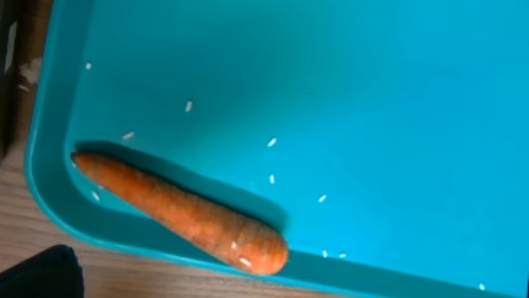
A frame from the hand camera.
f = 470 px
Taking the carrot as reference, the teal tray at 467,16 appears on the right side in the photo.
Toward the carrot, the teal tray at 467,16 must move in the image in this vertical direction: down.
